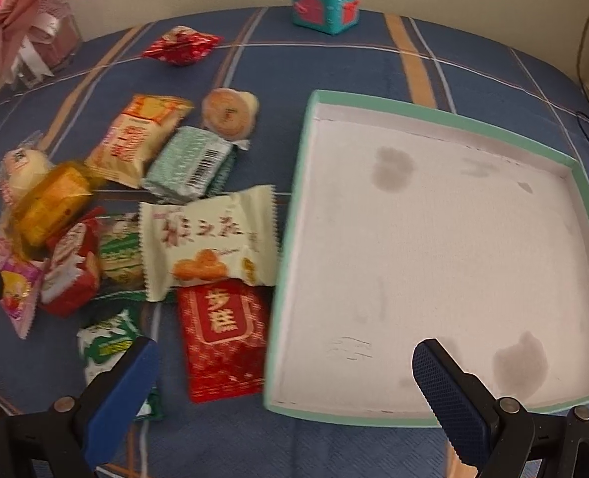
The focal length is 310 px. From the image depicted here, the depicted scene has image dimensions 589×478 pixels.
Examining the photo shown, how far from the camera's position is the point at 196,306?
0.566ft

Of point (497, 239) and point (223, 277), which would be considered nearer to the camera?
point (223, 277)

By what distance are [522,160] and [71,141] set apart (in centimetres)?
47.5

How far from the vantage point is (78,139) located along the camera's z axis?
26.2 cm

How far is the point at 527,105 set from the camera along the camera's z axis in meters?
0.280

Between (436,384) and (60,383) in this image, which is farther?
(60,383)

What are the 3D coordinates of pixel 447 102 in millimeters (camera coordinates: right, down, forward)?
(160, -143, 267)

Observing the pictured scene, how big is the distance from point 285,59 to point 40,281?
32.1cm

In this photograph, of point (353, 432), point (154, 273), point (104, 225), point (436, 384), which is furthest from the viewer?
point (104, 225)

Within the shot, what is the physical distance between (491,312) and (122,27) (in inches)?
27.95

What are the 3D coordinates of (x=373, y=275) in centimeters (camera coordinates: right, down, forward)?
(5.0, 2.3, 18.7)

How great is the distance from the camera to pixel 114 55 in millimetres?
344

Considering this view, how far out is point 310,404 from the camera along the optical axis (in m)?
0.154

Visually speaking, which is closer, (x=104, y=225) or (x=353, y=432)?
(x=353, y=432)

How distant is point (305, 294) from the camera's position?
0.597 ft

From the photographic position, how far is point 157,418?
0.144 m

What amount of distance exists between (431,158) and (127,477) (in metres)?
0.327

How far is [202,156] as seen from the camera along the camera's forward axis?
0.205m

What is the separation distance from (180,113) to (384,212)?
0.196 meters

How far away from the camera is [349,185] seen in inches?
8.55

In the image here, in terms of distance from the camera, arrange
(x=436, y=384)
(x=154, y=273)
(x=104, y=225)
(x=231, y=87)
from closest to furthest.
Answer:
(x=436, y=384), (x=154, y=273), (x=104, y=225), (x=231, y=87)

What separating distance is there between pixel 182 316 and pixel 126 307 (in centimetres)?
3.9

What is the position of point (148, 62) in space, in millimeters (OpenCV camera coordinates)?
(-188, -233, 316)
